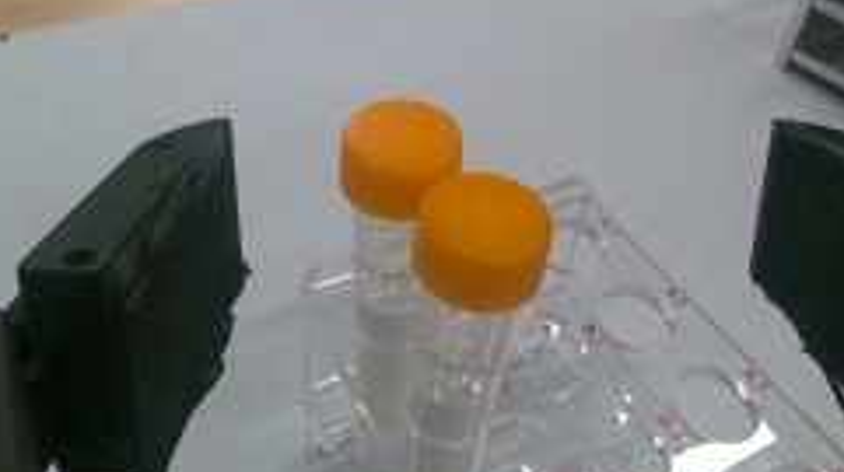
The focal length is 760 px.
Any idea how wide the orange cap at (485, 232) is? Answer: 0.019 m
